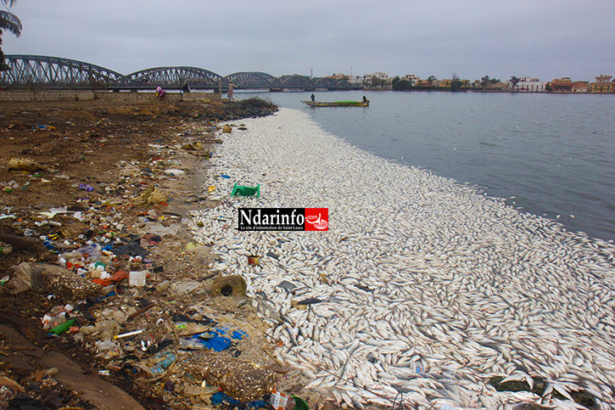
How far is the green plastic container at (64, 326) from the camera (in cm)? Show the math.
Endpoints: (49, 332), (76, 319)
Physical span ≈ 37.9 cm
Span in pixels = sqrt((76 - 49)^2 + (332 - 319)^2) = 30 px
Focal length ≈ 330 px
Distance = focal length * physical span / span in pixels = 330 * 37.9 / 30 = 416.9 cm
